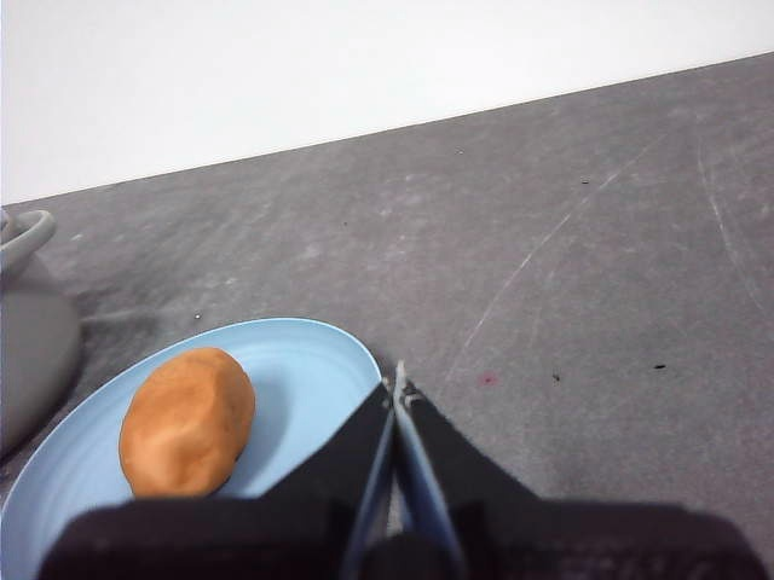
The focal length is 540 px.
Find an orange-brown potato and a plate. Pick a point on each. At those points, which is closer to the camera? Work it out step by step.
Orange-brown potato: at (189, 416), depth ~ 25.5 cm
Plate: at (310, 369), depth ~ 34.4 cm
Comparison: 25.5 < 34.4
Answer: orange-brown potato
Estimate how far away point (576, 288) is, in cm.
35.9
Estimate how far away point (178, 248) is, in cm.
57.7
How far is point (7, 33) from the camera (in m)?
0.755
